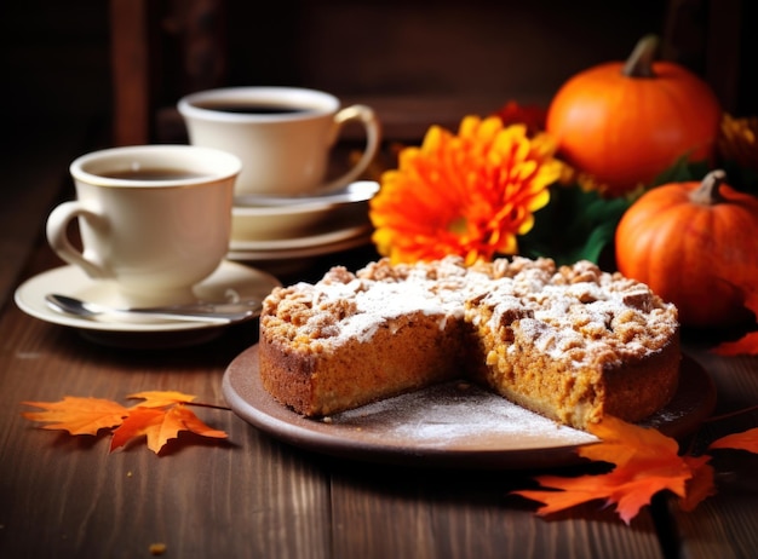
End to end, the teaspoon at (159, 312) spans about 11.9 centimetres.
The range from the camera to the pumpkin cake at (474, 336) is 94.7 centimetres.
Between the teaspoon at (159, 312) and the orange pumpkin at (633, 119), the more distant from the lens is the orange pumpkin.
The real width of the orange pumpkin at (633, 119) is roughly 11.6 centimetres.
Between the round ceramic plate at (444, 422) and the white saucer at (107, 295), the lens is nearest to the round ceramic plate.
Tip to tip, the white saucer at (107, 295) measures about 15.8 centimetres.
